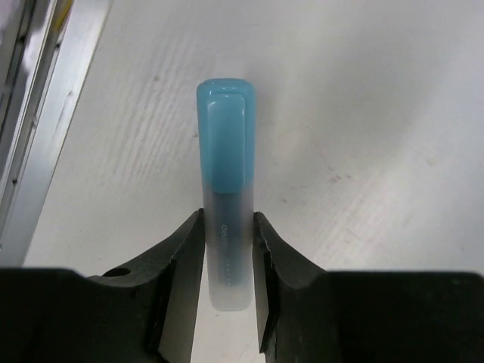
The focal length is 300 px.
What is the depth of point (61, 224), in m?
0.195
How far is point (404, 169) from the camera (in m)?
0.179
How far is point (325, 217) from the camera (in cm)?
18.9
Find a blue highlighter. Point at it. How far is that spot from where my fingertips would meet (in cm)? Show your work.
Where the fingertips would meet: at (229, 219), depth ≈ 14.9 cm
Blue highlighter: at (225, 100), depth ≈ 11.2 cm
Ahead = object depth − fingertip depth = 11.2 − 14.9 = -3.7 cm
Right of the fingertips ≈ 0.0 cm
Down from the fingertips ≈ -4.9 cm
Total distance = √(ahead² + right² + down²) = √((-3.7)² + 0.0² + (-4.9)²) = 6.1 cm
